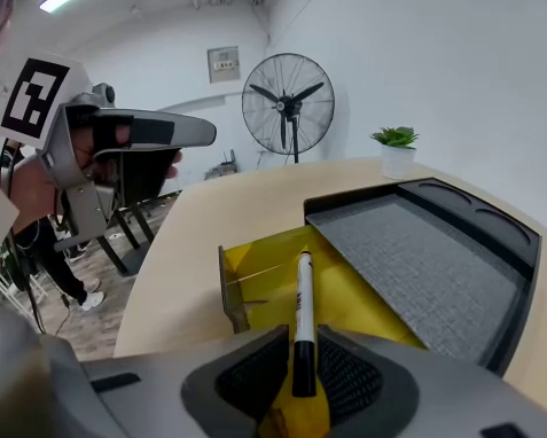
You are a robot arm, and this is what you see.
**Which is closest to the camera between the spot at pixel [311, 195] and the standing fan at [287, 104]?**
The spot at pixel [311, 195].

**Tell which is farther away: the open yellow box at [282, 278] or the small potted plant at [397, 149].**
Farther: the small potted plant

**Compute the norm of the vector from the open yellow box at [282, 278] to the small potted plant at [397, 149].**
Around 45.4 centimeters, point to point.

**Looking from the camera, how much further away is the spot at pixel [227, 91] than the spot at pixel [350, 247]?**
218.1 centimeters, approximately.

**Ranking the spot at pixel [318, 80] and the spot at pixel [424, 276] by distance from the camera, which comes out farther?**
The spot at pixel [318, 80] is farther.

**Of the spot at pixel [224, 120] and the spot at pixel [430, 257], which has the smaller depth?**
It looks like the spot at pixel [430, 257] is nearer.

**Q: distance between the standing fan at [287, 104] and the spot at pixel [350, 247]?**
Estimated: 132.4 centimeters.

